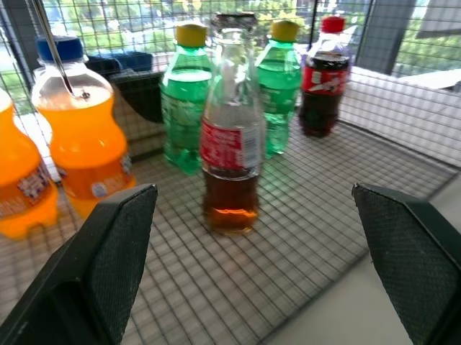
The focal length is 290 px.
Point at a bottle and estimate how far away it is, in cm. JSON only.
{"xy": [188, 75], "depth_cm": 29.5}
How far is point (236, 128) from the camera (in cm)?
21.8
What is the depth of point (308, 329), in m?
0.199
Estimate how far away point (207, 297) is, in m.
0.219
